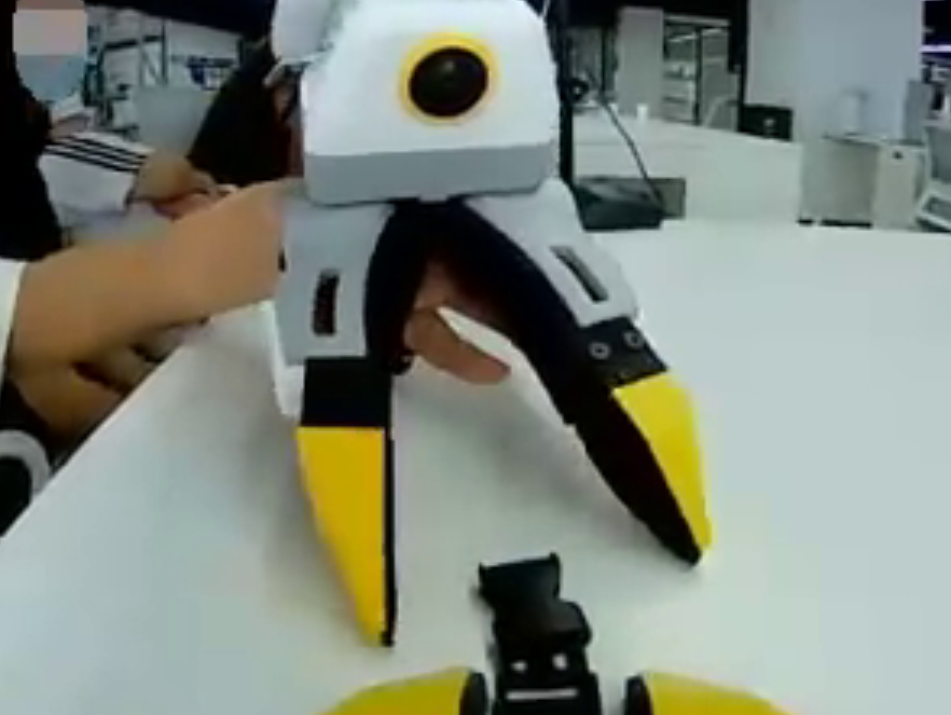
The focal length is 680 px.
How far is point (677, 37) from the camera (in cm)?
522.6
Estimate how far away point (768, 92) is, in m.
4.69
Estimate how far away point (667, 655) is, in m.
0.14
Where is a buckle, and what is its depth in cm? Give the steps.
Location: (538, 651)
Edges: (493, 657), (587, 646)
Apparent size = sqrt((587 - 493)^2 + (657 - 646)^2) = 95 px
Real size ≈ 1.9 cm
Distance = focal length * real size / apparent size = 680 * 1.9 / 95 = 13.6 cm
